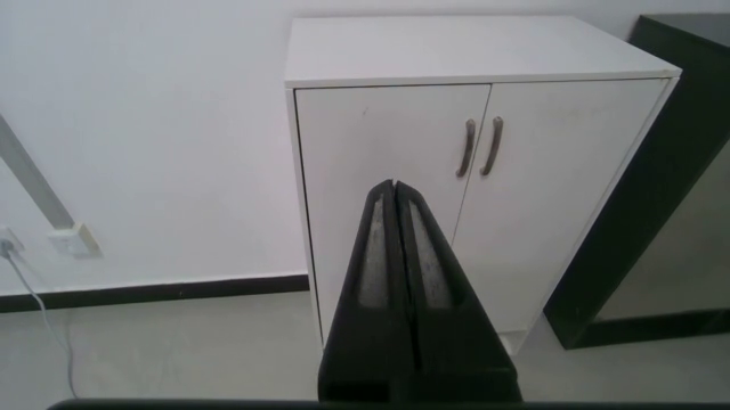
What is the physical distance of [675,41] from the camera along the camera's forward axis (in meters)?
0.641

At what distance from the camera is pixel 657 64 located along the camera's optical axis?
0.502m

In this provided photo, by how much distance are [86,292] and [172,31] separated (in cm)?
78.0

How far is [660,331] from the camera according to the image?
3.438ft

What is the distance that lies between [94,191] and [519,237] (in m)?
0.886

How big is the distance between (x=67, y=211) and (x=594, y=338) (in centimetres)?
134.9

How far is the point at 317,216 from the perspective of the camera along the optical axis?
0.566 metres

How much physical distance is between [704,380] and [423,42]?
1.165 meters

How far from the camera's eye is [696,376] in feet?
3.278

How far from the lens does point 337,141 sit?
483 mm

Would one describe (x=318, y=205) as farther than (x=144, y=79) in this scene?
No

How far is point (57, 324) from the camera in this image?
40.12 inches

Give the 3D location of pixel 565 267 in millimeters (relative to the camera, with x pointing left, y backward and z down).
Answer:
(-399, -742, 117)

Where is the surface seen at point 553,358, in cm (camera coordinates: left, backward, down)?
(-51.6, -101.5, 40.9)

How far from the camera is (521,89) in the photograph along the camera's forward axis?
1.557 ft

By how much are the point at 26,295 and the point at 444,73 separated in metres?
1.212

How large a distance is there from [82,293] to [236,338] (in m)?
0.437

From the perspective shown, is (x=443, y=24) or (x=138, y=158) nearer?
(x=443, y=24)

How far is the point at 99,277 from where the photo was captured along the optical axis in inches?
38.91

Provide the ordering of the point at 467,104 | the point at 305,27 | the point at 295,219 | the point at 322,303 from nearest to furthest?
the point at 467,104 < the point at 305,27 < the point at 322,303 < the point at 295,219

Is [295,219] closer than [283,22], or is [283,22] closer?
[283,22]

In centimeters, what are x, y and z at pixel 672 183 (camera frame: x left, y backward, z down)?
(-54.1, -65.4, -4.2)

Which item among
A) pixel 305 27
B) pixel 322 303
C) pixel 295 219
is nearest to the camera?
pixel 305 27
